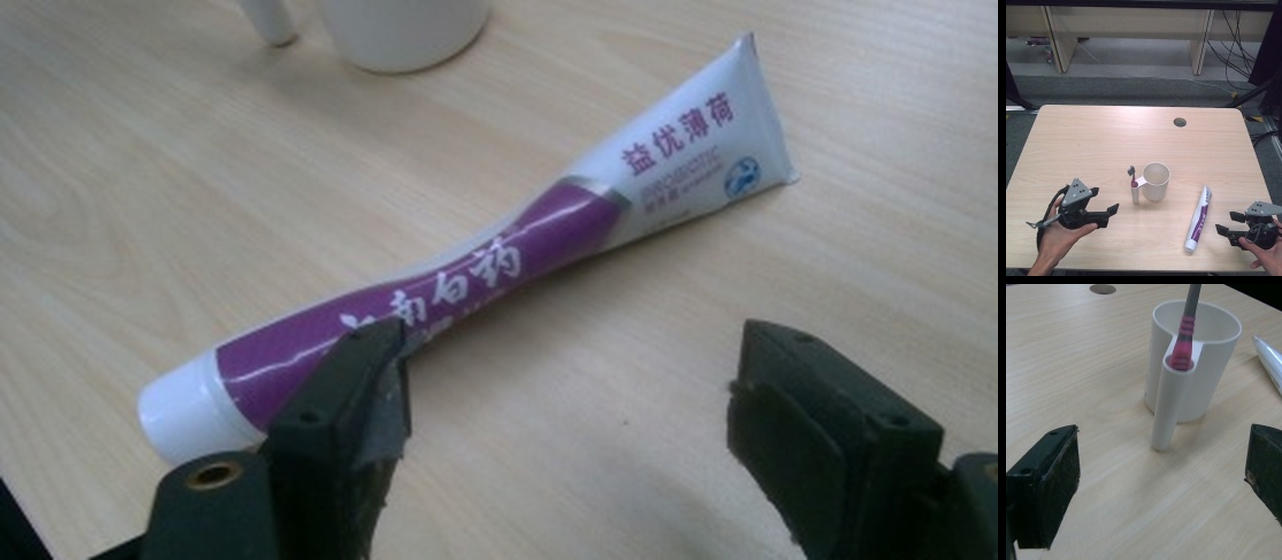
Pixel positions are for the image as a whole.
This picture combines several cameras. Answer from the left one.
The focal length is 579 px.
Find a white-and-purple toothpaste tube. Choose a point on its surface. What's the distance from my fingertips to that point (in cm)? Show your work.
Where the fingertips would meet: at (564, 351), depth ≈ 11.2 cm
White-and-purple toothpaste tube: at (489, 280), depth ≈ 14.6 cm
Forward = object depth − fingertip depth = 14.6 − 11.2 = 3.4 cm
Right of the fingertips ≈ -1.6 cm
Down from the fingertips ≈ -1.6 cm
Straight-line distance = √(forward² + right² + down²) = √(3.4² + (-1.6)² + (-1.6)²) = 4.1 cm
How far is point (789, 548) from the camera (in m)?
0.131
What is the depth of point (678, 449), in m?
0.146
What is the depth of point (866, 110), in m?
0.194
